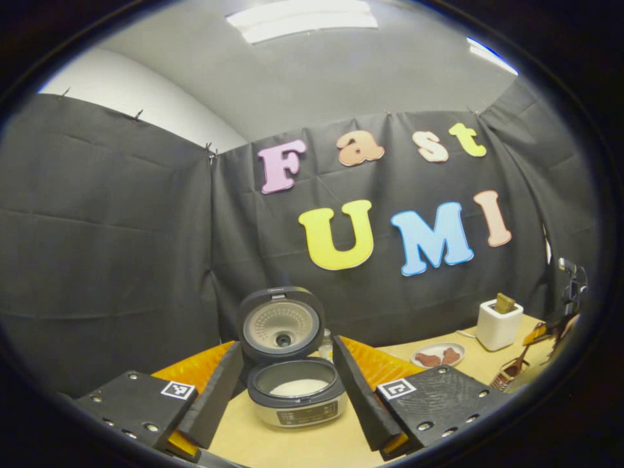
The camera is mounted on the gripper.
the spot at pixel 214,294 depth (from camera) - 40.1 inches
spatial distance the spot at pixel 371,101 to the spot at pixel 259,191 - 90.7 inches
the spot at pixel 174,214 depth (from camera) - 36.6 inches
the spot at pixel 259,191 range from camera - 45.4 inches
